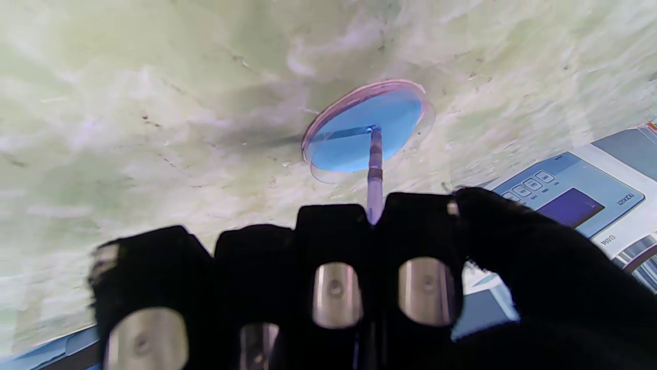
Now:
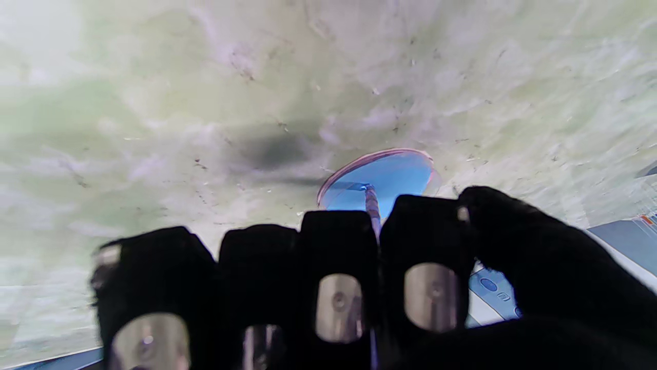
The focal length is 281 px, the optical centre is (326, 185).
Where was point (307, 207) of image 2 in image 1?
[293, 155]
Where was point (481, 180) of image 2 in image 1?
[484, 102]
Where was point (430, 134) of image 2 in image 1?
[424, 51]
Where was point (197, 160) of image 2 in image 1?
[145, 117]
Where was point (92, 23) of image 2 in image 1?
out of view
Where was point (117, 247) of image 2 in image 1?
on the gripper
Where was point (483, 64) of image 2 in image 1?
out of view
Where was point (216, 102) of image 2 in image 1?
[141, 35]
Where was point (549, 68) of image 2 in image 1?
out of view
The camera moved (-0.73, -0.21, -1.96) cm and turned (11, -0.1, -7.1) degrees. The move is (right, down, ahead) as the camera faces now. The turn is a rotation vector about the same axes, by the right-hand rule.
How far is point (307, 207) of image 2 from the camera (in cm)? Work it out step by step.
Match in image 1: (293, 155)
Lens distortion: small
Without the rotation = (293, 155) rotated by (-11, 0.1, 7.1) degrees = (294, 205)
Disparity in x = 294 - 307 = -13 px
Pixels from centre = 294 - 326 = -32 px
Depth = (focal length * move right - pixels from centre * move ahead) / disparity = (281 * (-0.73) - (-32) * (-1.96)) / (-13) = (-205.13 - 62.72) / (-13) = -267.85 / (-13) = 20.6 cm
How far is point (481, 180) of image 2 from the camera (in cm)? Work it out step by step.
Match in image 1: (484, 102)
Lens distortion: small
Without the rotation = (484, 102) rotated by (-11, 0.1, 7.1) degrees = (485, 177)
Disparity in x = 485 - 481 = 4 px, too small to triangulate
Depth by eye: about 24.3 cm
